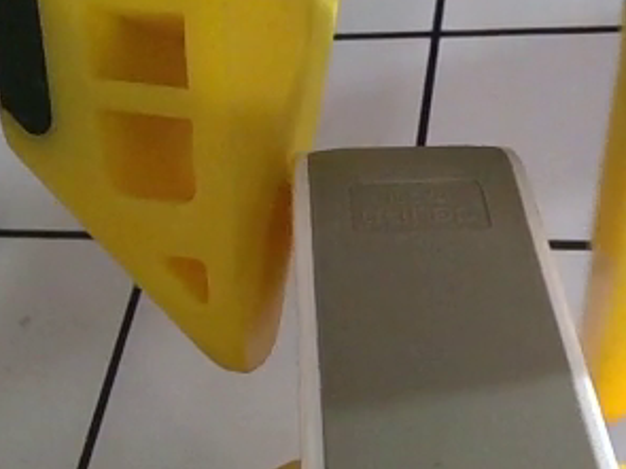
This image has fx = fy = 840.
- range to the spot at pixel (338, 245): 3 in
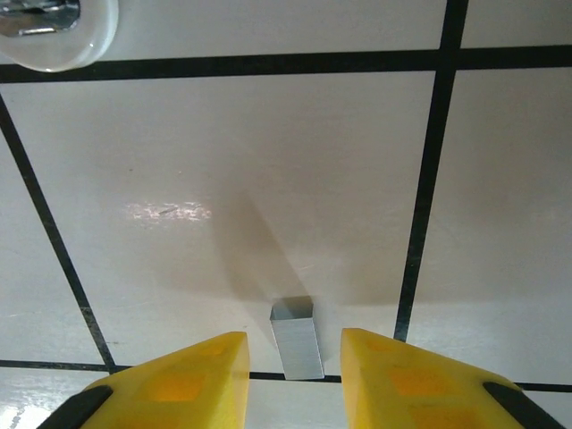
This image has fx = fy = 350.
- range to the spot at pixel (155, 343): 5 in
